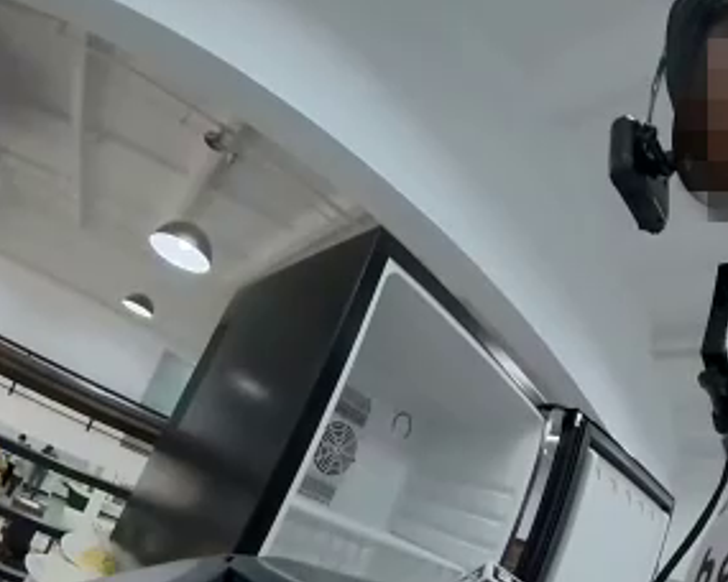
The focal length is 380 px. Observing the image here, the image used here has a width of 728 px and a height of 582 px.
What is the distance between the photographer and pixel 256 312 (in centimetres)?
46.6

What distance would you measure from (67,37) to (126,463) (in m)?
5.406

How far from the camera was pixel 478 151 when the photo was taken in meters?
2.041

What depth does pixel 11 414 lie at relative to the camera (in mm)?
3691

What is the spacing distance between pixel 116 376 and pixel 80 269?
5.141ft

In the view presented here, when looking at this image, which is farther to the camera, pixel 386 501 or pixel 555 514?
pixel 386 501

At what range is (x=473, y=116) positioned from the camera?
209.7 centimetres

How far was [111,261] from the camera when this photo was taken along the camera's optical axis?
170.23 inches

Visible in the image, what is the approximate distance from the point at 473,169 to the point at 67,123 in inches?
138.22

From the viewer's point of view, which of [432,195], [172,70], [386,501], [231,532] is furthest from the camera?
[432,195]

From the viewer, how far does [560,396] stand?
2.567m

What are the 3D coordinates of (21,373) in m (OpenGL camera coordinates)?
(-0.744, -0.157, -0.615)

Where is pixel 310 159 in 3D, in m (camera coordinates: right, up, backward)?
(-0.188, 0.509, -1.495)

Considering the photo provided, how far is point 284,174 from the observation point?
3347 mm

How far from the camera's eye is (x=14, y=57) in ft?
7.205

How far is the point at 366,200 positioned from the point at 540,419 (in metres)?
1.238

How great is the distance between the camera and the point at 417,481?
59.4 cm

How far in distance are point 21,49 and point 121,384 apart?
4105 mm

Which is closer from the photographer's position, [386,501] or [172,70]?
[386,501]

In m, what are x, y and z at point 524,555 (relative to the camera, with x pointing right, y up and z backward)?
(0.227, -0.317, -0.431)

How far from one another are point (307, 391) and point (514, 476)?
378mm

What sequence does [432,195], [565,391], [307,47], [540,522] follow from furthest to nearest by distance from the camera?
[565,391], [432,195], [307,47], [540,522]
